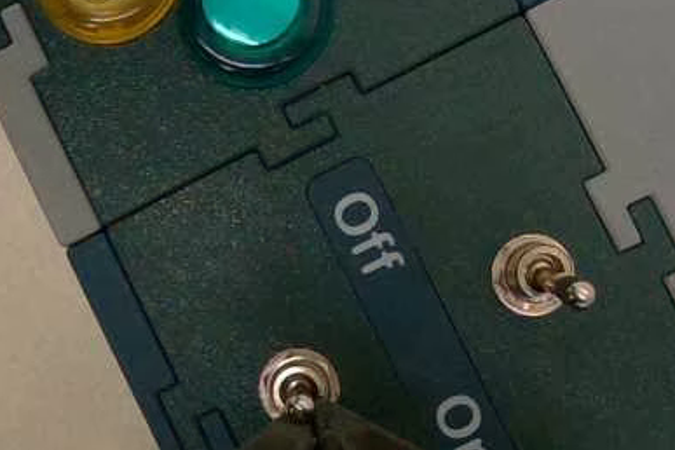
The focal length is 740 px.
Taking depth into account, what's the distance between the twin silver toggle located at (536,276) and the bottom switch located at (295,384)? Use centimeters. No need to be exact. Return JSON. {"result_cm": 5}
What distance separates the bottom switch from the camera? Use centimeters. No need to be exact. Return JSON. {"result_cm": 16}
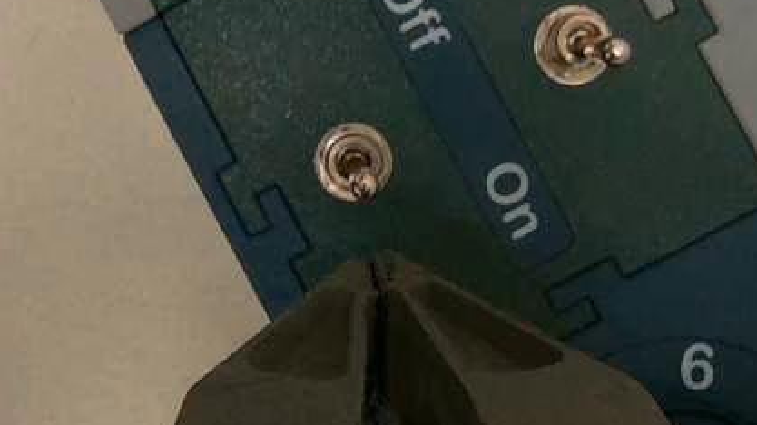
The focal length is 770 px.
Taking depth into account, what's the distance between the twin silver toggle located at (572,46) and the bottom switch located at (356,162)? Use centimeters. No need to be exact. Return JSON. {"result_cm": 5}
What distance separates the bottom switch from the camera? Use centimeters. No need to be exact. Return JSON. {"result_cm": 17}
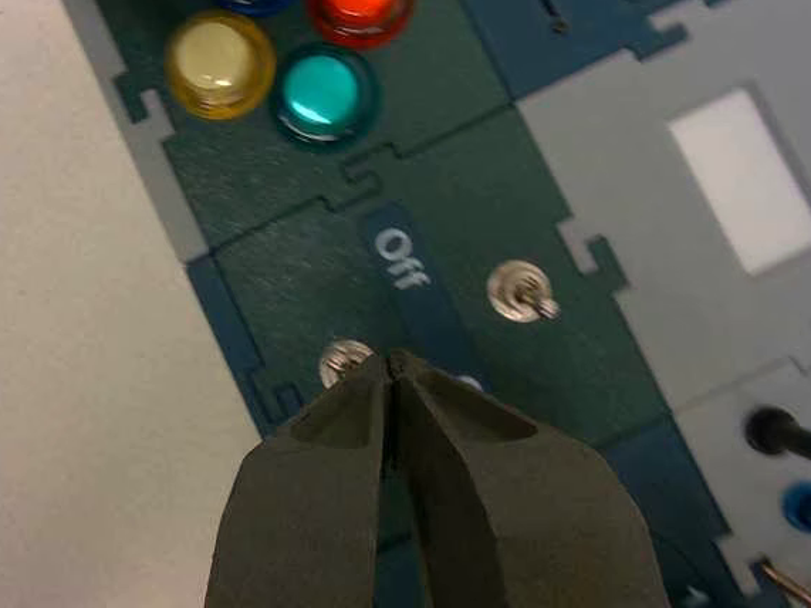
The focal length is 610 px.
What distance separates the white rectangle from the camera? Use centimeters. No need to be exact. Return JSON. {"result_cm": 17}
